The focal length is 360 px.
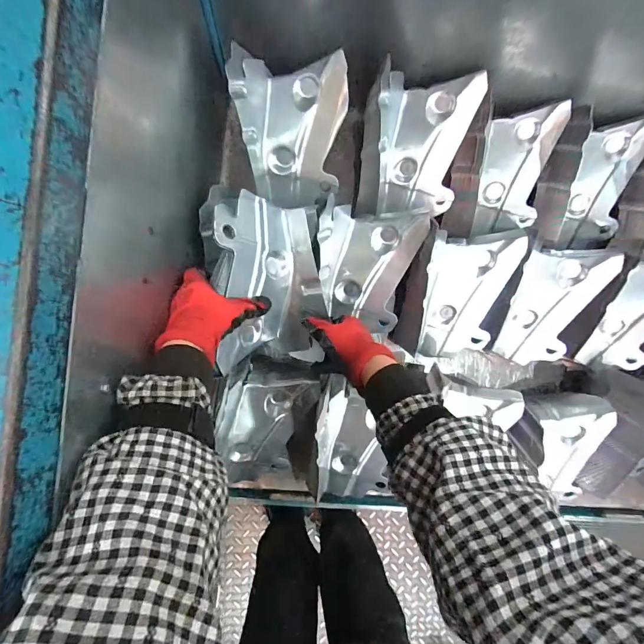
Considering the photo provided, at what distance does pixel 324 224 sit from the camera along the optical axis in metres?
0.450

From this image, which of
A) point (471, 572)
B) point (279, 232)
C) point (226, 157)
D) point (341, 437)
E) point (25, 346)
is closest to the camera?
point (25, 346)

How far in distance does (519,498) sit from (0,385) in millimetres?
294

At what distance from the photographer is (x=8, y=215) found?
0.175 m

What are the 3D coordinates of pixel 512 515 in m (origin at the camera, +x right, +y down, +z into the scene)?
(0.115, 0.117, 0.217)

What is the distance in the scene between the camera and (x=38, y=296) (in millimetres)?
185

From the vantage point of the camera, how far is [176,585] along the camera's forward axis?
0.182 m

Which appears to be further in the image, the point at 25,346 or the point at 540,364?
the point at 540,364

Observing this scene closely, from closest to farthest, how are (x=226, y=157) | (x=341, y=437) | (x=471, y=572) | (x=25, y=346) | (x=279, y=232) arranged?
(x=25, y=346), (x=471, y=572), (x=279, y=232), (x=341, y=437), (x=226, y=157)

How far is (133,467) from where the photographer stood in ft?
0.712

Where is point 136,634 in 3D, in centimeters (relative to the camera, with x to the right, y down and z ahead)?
(-8.4, 14.1, 16.2)

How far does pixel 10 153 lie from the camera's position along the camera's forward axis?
17.6 centimetres

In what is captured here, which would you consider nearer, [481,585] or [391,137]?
[481,585]

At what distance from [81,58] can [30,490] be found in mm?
238

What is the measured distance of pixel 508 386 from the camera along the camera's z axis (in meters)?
0.619

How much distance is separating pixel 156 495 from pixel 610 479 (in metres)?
0.638

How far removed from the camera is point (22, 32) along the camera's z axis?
175 millimetres

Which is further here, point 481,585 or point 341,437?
point 341,437

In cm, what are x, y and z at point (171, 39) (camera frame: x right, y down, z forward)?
(-13.7, -25.9, 32.8)

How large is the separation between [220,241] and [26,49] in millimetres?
221

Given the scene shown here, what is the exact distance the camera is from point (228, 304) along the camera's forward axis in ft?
1.226

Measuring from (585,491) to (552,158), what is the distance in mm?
518

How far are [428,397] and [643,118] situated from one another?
547 mm
